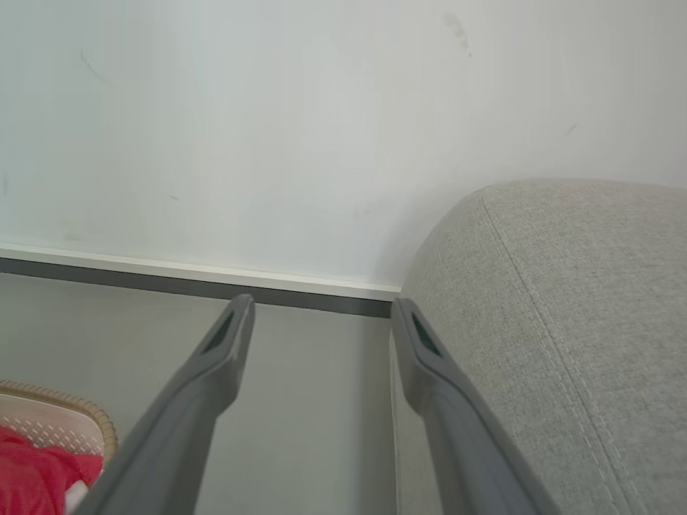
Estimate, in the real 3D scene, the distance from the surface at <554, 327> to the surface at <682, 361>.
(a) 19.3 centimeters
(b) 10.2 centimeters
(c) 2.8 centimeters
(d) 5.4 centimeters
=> (d)
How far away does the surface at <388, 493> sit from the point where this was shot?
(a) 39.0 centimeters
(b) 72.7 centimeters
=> (a)
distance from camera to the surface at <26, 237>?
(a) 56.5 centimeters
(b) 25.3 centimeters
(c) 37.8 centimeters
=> (a)
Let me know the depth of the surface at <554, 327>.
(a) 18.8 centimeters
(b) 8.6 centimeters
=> (a)
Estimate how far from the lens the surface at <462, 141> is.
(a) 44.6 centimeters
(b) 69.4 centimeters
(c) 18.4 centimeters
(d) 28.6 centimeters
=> (a)
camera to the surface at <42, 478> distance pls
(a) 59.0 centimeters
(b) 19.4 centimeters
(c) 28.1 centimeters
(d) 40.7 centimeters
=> (c)
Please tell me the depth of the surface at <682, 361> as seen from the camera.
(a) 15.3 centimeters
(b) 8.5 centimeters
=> (a)
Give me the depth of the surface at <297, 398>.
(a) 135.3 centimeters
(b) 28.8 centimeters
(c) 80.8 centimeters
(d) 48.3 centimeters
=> (d)
